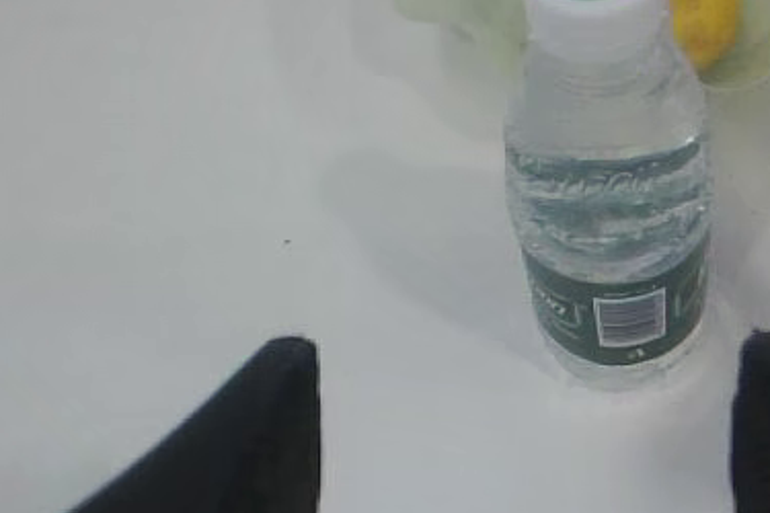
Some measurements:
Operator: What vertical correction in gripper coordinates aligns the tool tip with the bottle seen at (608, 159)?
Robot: Move 0.021 m down.
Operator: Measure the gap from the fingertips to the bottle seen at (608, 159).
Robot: About 0.134 m straight-line.
